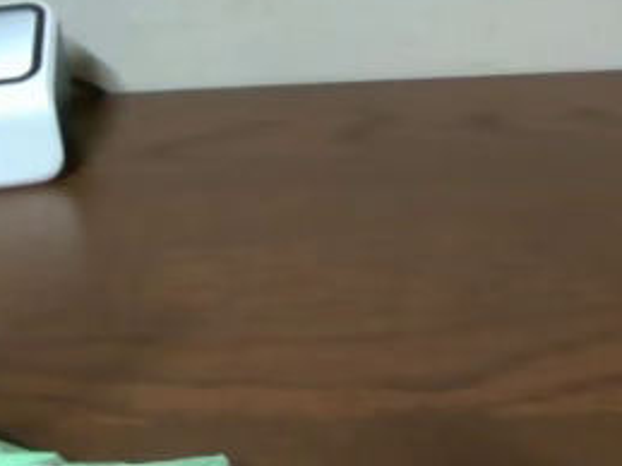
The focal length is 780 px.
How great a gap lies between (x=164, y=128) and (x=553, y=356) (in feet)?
1.056

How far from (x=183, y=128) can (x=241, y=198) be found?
11.0 cm

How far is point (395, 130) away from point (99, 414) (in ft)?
0.926

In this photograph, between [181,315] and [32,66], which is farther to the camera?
[32,66]

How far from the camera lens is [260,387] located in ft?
1.091

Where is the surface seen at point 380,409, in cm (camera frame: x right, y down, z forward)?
(2.8, 7.1, 31.8)

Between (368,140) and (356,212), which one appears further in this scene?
(368,140)

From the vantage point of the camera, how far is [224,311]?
1.237 feet

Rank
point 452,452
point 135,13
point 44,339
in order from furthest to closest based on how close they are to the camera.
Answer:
point 135,13 → point 44,339 → point 452,452

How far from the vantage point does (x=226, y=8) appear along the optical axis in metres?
0.571

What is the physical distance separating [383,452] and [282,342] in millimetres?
77

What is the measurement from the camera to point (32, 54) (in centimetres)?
48.9

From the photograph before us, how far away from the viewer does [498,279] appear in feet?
1.257

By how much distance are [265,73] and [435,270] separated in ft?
0.882

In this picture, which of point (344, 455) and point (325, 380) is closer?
point (344, 455)

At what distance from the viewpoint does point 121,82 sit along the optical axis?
0.603 m

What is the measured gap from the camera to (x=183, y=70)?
1.961 ft

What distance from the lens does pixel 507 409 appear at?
314 mm

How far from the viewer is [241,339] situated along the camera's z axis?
35.8cm

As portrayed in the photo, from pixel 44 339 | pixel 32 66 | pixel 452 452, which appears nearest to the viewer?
pixel 452 452

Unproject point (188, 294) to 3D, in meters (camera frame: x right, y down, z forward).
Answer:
(-0.061, 0.030, 0.390)

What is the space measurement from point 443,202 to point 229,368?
169 millimetres

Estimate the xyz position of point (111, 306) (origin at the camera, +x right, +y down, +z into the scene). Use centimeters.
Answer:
(-9.8, 3.6, 38.4)
